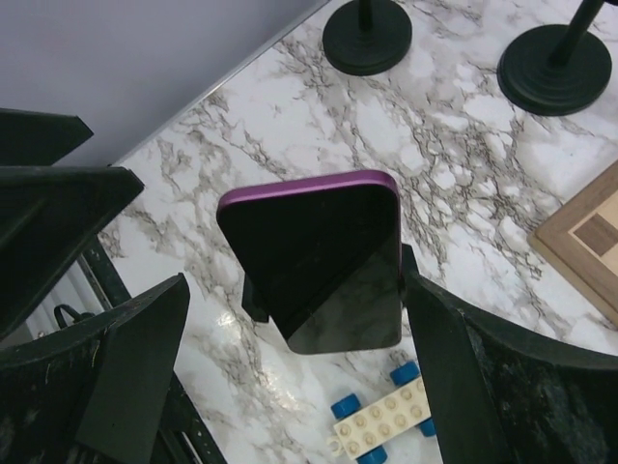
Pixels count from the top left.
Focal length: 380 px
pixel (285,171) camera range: 451 mm
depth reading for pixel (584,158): 392 mm
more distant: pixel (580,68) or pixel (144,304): Pixel (580,68)
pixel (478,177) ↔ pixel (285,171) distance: 216 mm
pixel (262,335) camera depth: 400 mm
